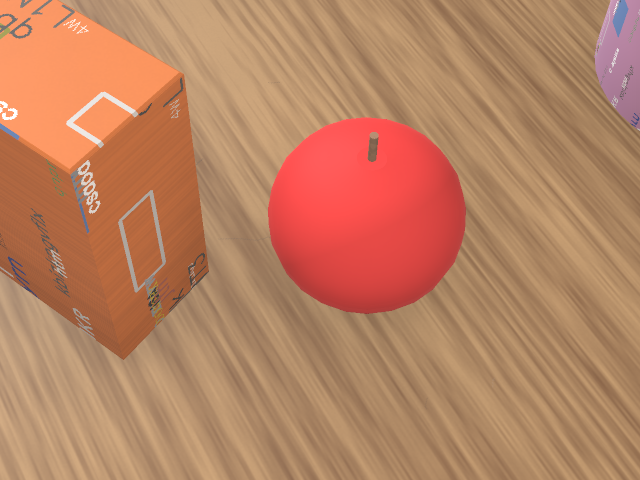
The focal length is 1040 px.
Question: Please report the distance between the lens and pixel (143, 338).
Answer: about 12.8 inches

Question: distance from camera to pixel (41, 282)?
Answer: about 12.5 inches

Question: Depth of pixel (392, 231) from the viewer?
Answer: about 11.5 inches

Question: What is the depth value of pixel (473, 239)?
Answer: about 13.8 inches

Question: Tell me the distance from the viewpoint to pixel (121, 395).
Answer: about 12.4 inches

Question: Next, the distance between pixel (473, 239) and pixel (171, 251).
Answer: about 4.1 inches

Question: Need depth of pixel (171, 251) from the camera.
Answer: about 12.2 inches

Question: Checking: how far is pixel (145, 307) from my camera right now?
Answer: about 12.4 inches

